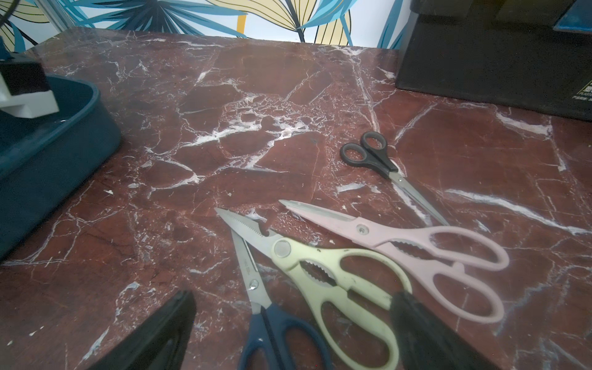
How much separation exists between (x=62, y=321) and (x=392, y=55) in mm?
572

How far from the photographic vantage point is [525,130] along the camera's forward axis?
0.933 ft

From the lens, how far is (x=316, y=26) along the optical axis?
0.46m

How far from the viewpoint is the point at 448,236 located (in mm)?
207

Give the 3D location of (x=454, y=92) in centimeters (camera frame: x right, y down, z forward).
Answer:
(25.0, -12.8, 31.8)

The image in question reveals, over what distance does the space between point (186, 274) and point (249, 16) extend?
51.5cm

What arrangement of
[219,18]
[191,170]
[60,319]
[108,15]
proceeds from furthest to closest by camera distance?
[108,15] → [219,18] → [191,170] → [60,319]

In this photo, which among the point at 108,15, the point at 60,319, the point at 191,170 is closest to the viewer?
the point at 60,319

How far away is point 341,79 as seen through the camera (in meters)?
0.37

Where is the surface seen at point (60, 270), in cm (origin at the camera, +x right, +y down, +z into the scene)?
(-21.8, 7.9, 19.7)

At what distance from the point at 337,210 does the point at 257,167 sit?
110 mm

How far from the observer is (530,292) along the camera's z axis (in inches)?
6.97

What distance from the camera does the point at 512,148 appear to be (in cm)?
26.7

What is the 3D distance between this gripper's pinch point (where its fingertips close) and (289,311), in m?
0.10

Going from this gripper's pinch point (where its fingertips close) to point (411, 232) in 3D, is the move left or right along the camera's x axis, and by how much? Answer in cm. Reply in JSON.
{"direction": "right", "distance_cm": 11.6}

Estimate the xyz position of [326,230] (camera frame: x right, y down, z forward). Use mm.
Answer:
(37, 47, 214)

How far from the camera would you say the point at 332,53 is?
424 millimetres

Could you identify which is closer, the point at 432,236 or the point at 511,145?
the point at 432,236

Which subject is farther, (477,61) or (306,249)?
(477,61)

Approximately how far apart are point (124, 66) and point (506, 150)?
25.80 inches

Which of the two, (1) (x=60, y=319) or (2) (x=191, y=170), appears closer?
(1) (x=60, y=319)

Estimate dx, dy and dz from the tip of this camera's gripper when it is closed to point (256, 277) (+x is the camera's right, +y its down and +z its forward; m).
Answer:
(-0.032, 0.028, 0.091)

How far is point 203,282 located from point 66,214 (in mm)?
182

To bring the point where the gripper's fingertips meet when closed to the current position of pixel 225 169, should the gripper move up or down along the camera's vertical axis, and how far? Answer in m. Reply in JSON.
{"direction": "up", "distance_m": 0.065}

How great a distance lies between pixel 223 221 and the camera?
0.22 m

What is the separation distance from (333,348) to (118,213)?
0.25 meters

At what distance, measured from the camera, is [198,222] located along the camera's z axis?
22.3 centimetres
